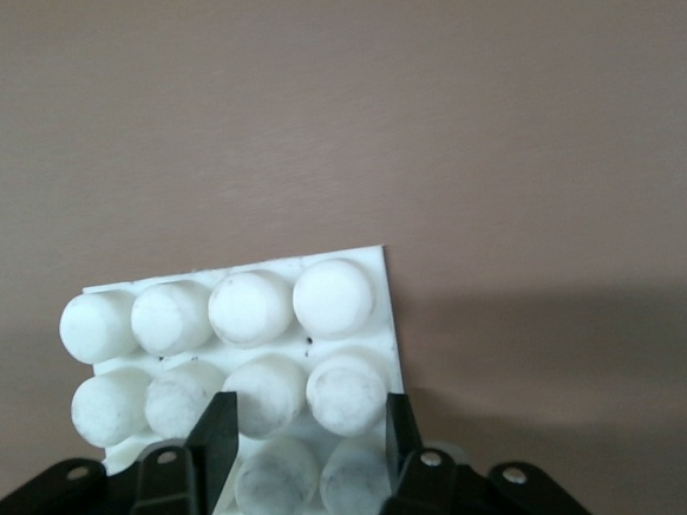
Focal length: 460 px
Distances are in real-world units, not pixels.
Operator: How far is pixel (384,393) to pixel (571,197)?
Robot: 9.4 centimetres
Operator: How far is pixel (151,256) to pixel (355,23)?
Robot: 12.7 centimetres
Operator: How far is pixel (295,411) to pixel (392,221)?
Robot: 7.8 centimetres
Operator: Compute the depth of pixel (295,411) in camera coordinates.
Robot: Estimated at 16.4 centimetres.
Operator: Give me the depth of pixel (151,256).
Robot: The depth is 19.5 centimetres.
